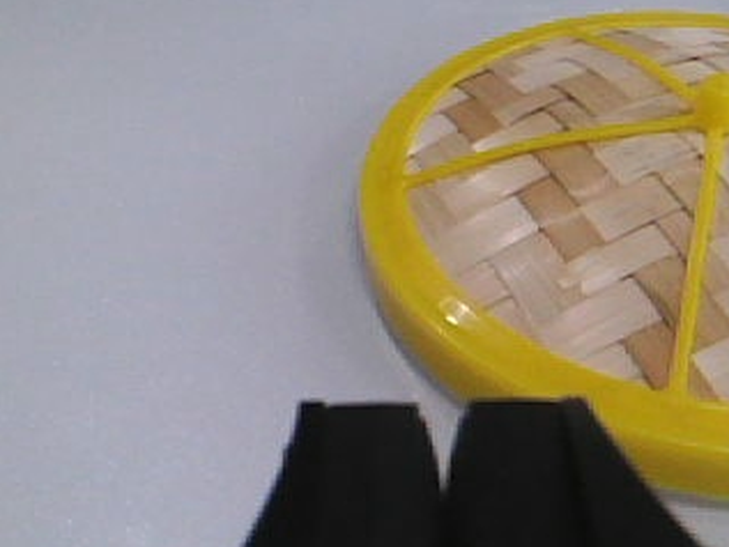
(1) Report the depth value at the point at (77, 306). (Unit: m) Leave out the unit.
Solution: 0.347
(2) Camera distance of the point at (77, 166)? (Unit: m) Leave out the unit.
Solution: 0.402
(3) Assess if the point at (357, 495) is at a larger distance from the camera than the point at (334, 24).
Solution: No.
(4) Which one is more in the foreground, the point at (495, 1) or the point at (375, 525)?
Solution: point at (375, 525)
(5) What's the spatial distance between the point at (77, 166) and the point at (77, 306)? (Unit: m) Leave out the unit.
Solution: 0.073
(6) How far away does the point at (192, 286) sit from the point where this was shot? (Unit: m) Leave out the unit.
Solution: 0.352
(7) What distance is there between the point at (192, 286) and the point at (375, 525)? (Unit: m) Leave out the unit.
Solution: 0.264
